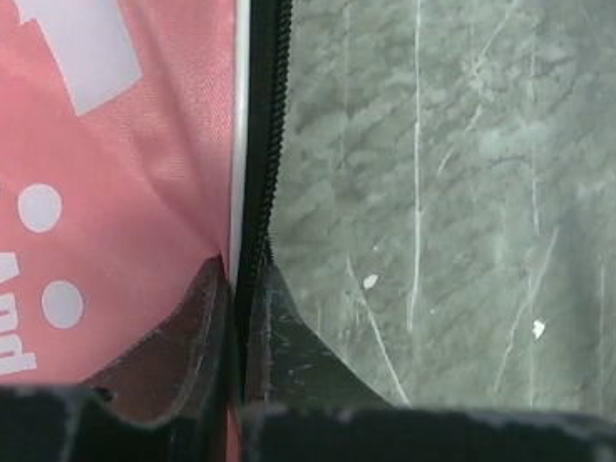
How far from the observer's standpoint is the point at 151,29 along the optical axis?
15.2cm

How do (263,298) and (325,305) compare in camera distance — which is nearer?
(263,298)

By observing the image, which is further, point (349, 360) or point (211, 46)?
point (349, 360)

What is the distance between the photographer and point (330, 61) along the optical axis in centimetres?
29.8

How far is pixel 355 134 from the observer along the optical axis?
0.303m

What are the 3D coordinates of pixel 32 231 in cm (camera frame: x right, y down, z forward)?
(-7.7, 0.0, 18.0)

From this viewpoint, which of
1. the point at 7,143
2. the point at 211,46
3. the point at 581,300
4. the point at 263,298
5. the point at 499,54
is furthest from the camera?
the point at 581,300

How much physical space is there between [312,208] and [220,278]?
167mm

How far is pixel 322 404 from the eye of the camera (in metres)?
0.075

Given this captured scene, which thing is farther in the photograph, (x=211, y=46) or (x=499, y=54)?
(x=499, y=54)

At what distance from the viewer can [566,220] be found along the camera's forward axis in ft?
1.187

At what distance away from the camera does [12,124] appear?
17.7 cm

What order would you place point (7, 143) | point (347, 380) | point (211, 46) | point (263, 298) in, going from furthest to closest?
point (7, 143), point (211, 46), point (263, 298), point (347, 380)

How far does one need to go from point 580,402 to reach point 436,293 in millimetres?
113

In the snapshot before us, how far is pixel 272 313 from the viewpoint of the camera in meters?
0.109

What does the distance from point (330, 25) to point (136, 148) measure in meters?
0.162

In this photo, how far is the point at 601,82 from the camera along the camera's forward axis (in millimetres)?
376

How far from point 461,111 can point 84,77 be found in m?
0.213

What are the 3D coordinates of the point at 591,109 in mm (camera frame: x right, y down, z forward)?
(159, -68, 371)

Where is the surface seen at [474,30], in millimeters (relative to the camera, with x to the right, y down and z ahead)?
(85, -103, 335)

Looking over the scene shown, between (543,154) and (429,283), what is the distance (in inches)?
3.95

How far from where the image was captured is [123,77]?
0.529ft

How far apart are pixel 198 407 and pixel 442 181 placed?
268 millimetres
